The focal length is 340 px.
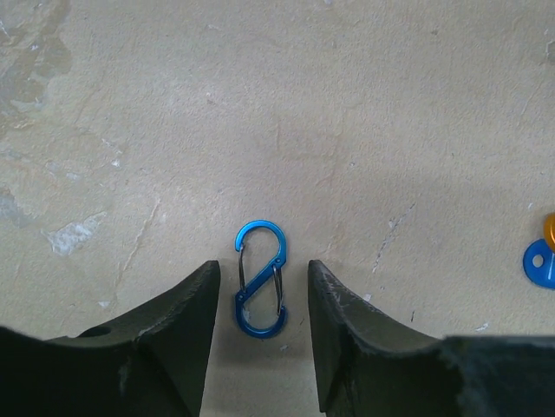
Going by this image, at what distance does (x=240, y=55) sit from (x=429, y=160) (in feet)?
0.33

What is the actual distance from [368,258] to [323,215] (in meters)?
0.03

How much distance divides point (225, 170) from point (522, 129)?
137mm

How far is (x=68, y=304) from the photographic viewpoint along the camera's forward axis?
0.503 ft

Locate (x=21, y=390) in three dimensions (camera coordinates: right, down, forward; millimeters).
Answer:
(-31, 21, 39)

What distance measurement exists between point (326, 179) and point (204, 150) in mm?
57

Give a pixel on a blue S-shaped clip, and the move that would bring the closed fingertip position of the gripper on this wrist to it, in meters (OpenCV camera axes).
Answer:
(261,278), offset (-0.001, 0.005, 0.002)

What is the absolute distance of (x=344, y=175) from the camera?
15.3 cm

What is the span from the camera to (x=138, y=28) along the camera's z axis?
0.15 metres

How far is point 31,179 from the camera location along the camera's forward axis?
155 millimetres

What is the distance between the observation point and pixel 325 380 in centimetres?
9.7

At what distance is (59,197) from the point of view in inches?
6.08

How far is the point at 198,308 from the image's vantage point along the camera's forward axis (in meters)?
0.11

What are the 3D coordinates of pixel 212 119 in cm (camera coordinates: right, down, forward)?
(-3.2, -4.2, 15.4)

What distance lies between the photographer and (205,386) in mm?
152
